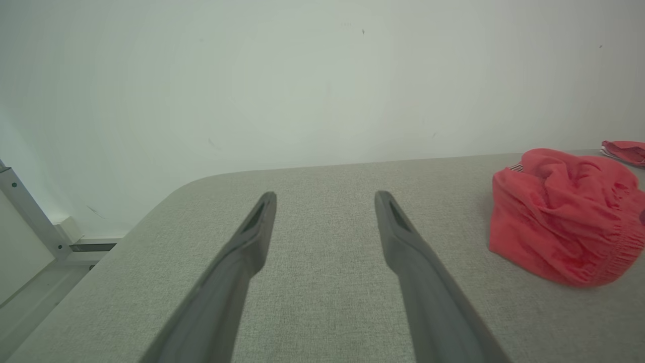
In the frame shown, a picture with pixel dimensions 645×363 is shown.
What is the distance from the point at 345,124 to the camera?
640mm

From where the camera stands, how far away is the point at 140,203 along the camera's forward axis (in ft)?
2.481

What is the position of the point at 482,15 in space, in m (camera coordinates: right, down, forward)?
(0.355, -0.391, 0.523)

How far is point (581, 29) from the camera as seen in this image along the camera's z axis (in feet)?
1.730

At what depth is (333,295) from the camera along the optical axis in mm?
237

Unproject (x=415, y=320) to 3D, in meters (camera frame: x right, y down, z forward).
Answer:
(0.028, 0.040, 0.074)

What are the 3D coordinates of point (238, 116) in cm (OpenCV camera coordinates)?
(-22.1, -19.4, 63.5)

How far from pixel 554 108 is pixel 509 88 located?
0.147 meters

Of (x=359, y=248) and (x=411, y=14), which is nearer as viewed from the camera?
(x=359, y=248)

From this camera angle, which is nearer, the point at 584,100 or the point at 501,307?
the point at 501,307

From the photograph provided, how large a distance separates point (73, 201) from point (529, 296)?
1.140m

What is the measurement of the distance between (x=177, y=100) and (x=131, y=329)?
568 millimetres

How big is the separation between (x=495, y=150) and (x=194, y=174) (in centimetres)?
85.3

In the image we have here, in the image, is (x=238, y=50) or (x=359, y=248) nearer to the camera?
(x=359, y=248)

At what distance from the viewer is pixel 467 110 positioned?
0.619 m

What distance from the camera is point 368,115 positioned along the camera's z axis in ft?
2.061

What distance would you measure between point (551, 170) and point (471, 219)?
9.7 cm

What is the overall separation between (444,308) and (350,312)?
0.575 ft

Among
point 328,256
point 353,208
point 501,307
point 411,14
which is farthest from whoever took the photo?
point 411,14

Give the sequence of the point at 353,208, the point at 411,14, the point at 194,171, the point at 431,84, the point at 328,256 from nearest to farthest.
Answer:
the point at 328,256 → the point at 353,208 → the point at 411,14 → the point at 431,84 → the point at 194,171

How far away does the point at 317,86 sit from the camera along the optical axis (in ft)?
1.965

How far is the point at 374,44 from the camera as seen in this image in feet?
1.820

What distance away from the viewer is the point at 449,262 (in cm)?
25.5
